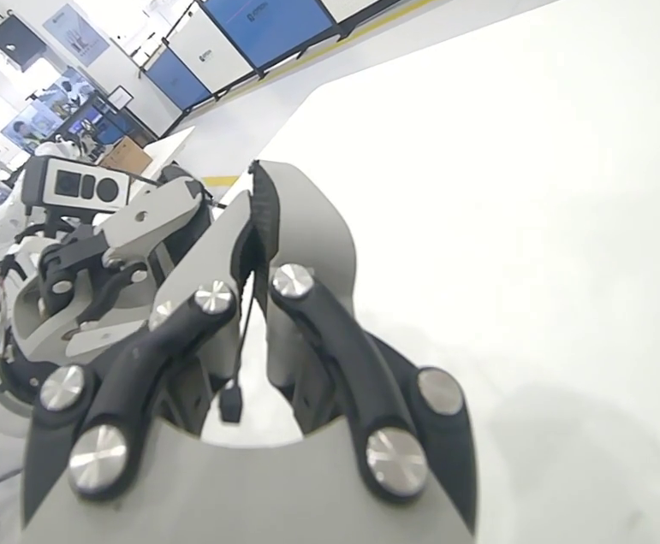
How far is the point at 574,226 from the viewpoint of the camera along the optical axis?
0.248 metres

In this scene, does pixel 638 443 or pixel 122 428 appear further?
pixel 638 443

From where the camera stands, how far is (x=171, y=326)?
8.1 cm

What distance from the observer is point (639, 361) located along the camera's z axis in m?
0.202

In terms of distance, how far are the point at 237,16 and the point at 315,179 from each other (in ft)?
10.857

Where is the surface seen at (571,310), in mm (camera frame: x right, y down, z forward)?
(124, 16, 227)

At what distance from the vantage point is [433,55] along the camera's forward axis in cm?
46.1

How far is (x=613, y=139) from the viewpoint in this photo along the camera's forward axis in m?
0.260

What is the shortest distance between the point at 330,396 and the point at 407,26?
2.574 meters

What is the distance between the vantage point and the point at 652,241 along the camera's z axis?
0.721ft

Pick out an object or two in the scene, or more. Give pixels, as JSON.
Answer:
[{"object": "thin black zip tie", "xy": [231, 403]}]

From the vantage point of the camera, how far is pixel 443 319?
0.882ft

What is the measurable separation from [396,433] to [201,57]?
4.439 metres

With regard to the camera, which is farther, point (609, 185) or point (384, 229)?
point (384, 229)

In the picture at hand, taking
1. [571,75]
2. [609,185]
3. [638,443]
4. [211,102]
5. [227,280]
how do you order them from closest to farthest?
[227,280]
[638,443]
[609,185]
[571,75]
[211,102]

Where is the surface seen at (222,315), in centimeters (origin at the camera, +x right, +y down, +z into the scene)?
(-2.4, 0.9, 8.5)

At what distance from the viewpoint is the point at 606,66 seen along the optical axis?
29.4cm

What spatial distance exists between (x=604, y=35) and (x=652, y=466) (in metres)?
0.313
